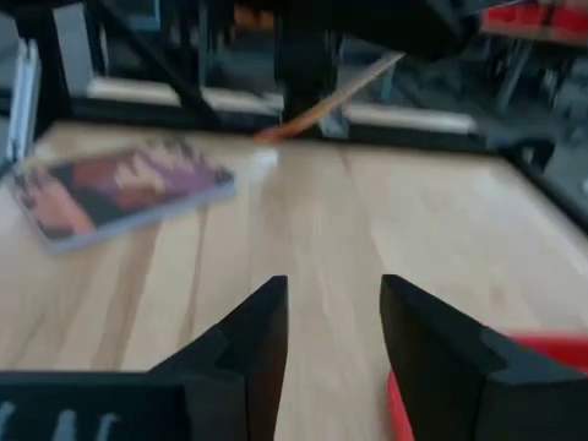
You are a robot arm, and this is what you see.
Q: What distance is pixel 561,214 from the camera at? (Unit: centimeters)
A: 55.2 centimeters
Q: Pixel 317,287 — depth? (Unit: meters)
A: 0.374 meters
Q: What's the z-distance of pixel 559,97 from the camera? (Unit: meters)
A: 3.785 meters
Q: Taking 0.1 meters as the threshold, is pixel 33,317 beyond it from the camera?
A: yes
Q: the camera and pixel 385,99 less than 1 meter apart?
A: no
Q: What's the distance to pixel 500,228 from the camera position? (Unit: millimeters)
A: 501 millimeters
